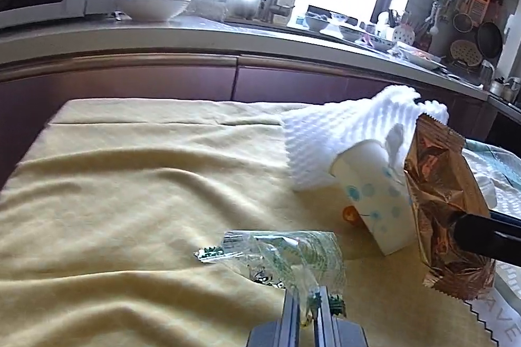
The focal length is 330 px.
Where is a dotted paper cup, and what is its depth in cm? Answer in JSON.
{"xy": [371, 197], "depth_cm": 22.0}
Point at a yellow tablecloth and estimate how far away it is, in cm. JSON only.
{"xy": [116, 217], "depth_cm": 19.9}
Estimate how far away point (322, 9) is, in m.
1.256
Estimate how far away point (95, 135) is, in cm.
27.7
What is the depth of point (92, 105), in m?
0.334
